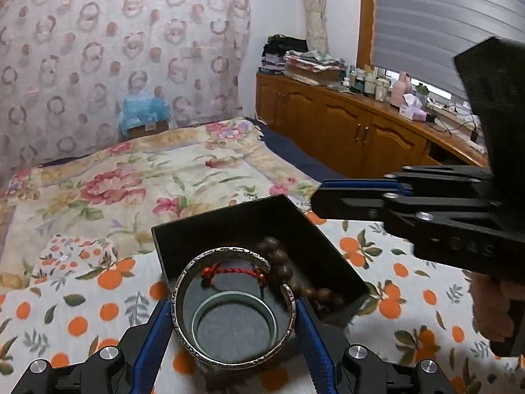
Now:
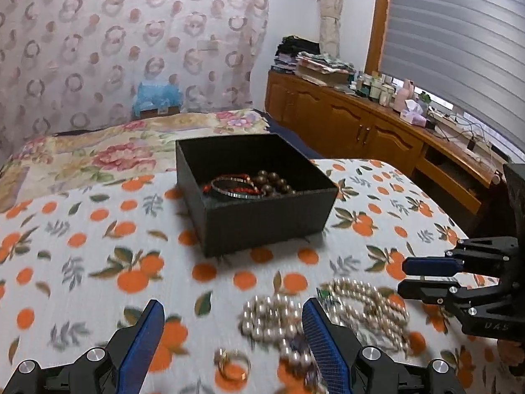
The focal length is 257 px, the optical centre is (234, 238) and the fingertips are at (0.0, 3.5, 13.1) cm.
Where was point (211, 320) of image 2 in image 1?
out of view
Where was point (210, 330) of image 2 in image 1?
out of view
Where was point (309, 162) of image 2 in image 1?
[328, 242]
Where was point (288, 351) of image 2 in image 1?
out of view
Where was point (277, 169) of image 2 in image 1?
[282, 235]
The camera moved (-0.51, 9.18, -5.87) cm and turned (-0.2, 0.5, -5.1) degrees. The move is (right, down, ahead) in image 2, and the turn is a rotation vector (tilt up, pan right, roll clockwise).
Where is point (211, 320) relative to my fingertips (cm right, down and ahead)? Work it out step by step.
Same point in image 1: out of view, so can't triangulate
Depth ≈ 18.1 cm
Right of the camera ≈ -1.7 cm
Down from the camera ≈ 6.0 cm
Offset = (right, down, depth) - fingertips = (-1.7, 6.0, 18.1) - (0.0, 3.5, 13.1) = (-1.7, 2.5, 5.0) cm
Between the fingers? no
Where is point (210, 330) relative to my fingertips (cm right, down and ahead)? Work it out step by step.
Same point in image 1: out of view, so can't triangulate
Depth ≈ 17.4 cm
Right of the camera ≈ -1.7 cm
Down from the camera ≈ 6.6 cm
Offset = (right, down, depth) - fingertips = (-1.7, 6.6, 17.4) - (0.0, 3.5, 13.1) = (-1.7, 3.1, 4.3) cm
Between the fingers? no
